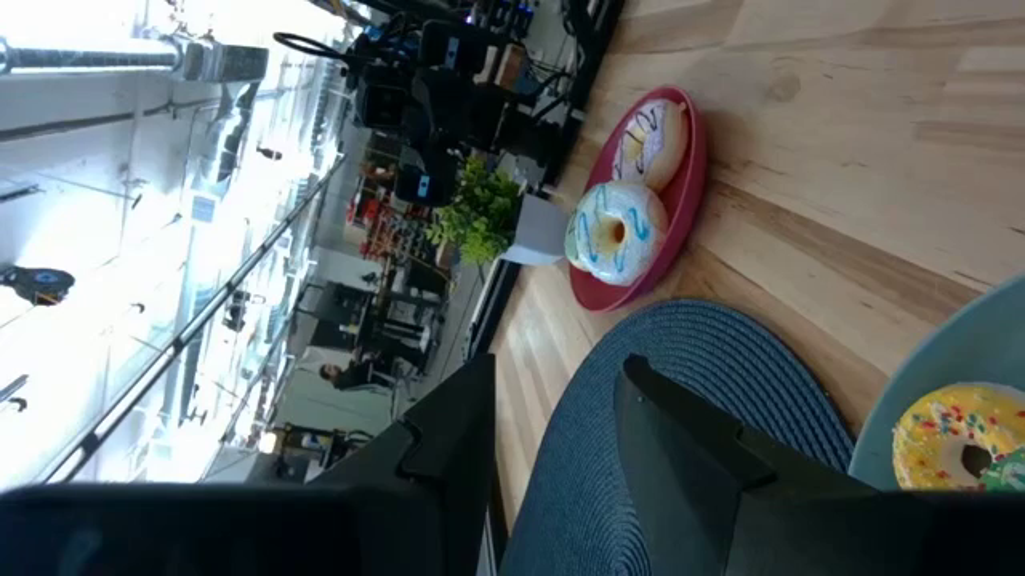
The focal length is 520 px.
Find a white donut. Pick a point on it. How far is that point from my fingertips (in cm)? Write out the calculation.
Where the fingertips would meet: pixel (564, 383), depth: about 11.0 cm
White donut: pixel (620, 218), depth: about 39.2 cm
Forward = object depth - fingertip depth = 39.2 - 11.0 = 28.2 cm
Right of the fingertips: about 6.9 cm
Down from the fingertips: about -7.5 cm
Total distance = sqrt(forward^2 + right^2 + down^2) = sqrt(28.2^2 + 6.9^2 + (-7.5)^2) = 30.0 cm
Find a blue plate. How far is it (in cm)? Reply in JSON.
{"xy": [972, 351], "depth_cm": 16.8}
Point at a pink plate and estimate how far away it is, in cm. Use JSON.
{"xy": [602, 296], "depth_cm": 45.0}
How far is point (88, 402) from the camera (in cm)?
354.8
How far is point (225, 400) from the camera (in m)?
4.33
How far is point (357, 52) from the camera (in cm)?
55.3
